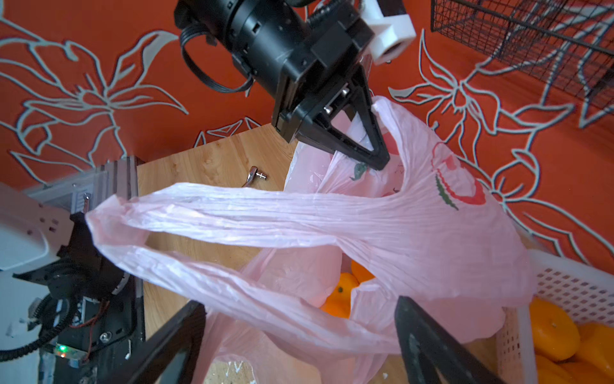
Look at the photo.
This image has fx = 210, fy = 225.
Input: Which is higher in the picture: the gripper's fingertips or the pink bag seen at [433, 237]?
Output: the pink bag seen at [433, 237]
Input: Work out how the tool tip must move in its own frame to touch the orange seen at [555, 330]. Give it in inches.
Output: 13.5 right, 8.0 down, 4.7 forward
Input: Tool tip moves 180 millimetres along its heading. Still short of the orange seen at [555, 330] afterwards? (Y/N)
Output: N
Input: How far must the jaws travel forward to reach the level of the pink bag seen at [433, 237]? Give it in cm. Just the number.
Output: 4.2
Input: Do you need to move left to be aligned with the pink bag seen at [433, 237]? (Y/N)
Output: N
